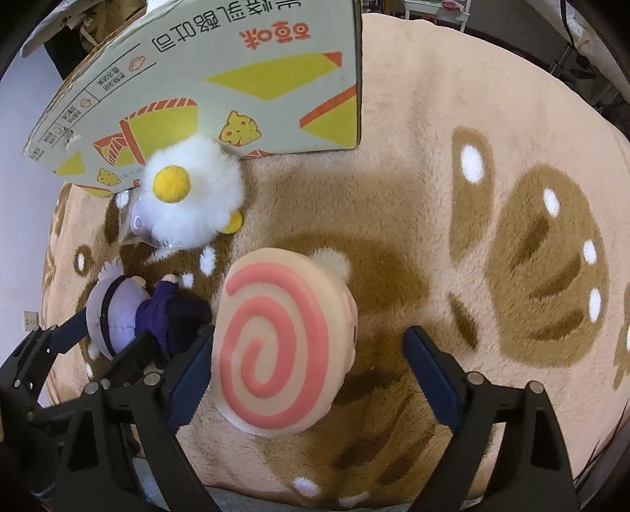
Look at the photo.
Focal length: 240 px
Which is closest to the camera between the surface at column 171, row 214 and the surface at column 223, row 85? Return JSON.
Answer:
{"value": "surface at column 223, row 85"}
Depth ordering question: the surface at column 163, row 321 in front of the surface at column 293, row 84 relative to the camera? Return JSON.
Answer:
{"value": false}
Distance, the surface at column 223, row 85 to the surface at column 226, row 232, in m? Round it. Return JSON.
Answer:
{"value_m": 0.08}
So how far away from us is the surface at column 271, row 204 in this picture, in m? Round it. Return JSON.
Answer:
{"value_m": 0.14}
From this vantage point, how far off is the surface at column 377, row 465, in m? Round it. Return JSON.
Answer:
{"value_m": 0.11}
